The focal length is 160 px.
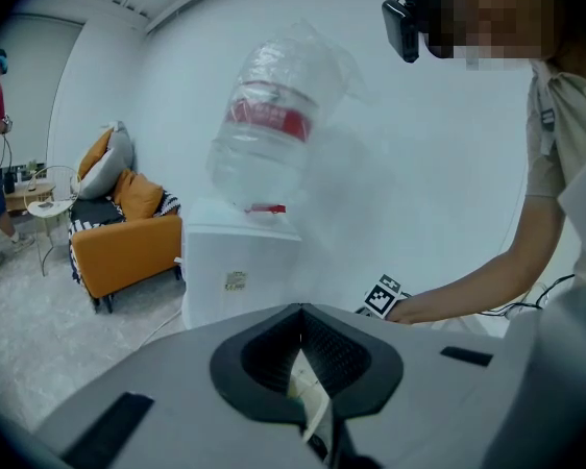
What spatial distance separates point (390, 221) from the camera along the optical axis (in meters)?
0.56

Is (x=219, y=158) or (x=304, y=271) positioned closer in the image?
(x=219, y=158)

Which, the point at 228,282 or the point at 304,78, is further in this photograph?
the point at 228,282

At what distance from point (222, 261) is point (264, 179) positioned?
0.701 ft

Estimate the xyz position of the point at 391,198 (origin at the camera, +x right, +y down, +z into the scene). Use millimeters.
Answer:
(381, -136, 537)

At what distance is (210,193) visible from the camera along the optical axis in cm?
81.0

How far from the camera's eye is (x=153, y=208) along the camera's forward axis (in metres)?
0.82

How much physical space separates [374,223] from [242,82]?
2.059 feet

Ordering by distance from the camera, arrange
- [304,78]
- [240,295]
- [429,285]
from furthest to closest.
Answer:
[429,285] > [240,295] > [304,78]

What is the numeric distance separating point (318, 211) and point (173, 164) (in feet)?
3.36

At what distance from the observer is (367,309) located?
0.36m

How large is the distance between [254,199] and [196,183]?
69.6cm

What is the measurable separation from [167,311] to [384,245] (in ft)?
4.28

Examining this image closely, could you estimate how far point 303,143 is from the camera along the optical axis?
1.110 feet

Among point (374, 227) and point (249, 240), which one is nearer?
point (249, 240)

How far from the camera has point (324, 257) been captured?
69.1 cm

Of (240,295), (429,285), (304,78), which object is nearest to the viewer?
(304,78)

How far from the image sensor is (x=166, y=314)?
32.01 inches

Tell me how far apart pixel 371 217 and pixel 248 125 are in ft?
1.74

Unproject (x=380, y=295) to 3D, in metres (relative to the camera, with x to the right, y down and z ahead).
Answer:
(0.213, 0.154, 0.349)

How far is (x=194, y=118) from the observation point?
741mm

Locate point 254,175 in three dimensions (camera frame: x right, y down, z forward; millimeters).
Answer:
(-89, -136, 346)

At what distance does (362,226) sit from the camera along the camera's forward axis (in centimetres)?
60.3
